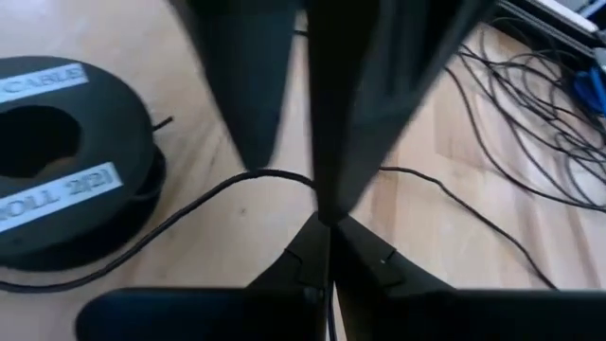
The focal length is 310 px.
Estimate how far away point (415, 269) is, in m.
0.063
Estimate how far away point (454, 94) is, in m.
0.249
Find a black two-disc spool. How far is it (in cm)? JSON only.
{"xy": [82, 165], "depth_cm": 9.8}
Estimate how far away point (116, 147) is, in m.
0.104
